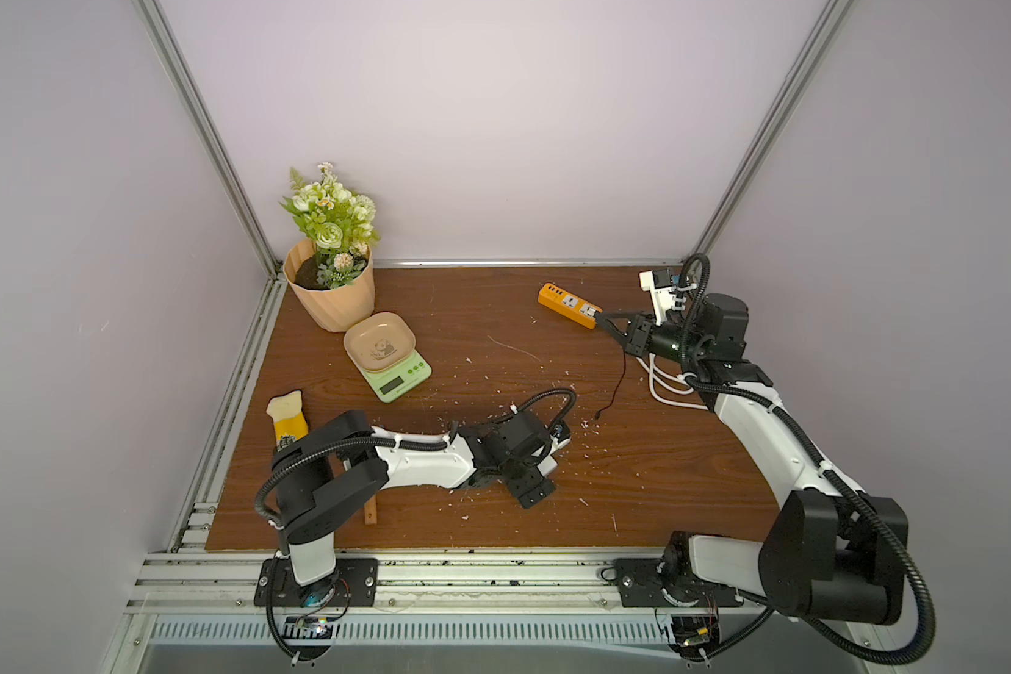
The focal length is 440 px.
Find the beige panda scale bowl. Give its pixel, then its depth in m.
(379, 340), 1.029 m
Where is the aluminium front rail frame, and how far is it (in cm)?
(410, 582), 76.6 cm
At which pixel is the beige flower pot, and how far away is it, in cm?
(351, 307), 99.2 cm
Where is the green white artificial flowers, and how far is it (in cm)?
(340, 223), 94.0 cm
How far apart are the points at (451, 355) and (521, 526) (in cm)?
39.4
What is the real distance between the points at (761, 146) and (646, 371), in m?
0.55
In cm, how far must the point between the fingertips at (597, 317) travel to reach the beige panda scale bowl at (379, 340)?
49.5
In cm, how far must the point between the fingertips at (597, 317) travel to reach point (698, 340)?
18.6
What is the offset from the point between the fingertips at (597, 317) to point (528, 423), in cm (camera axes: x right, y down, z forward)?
-14.2, 15.9, -11.5
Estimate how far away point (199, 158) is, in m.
0.96
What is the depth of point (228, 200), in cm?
106.4
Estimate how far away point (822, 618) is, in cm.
41.9
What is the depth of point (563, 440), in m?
0.77
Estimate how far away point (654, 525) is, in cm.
81.3
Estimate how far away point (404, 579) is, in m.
0.77
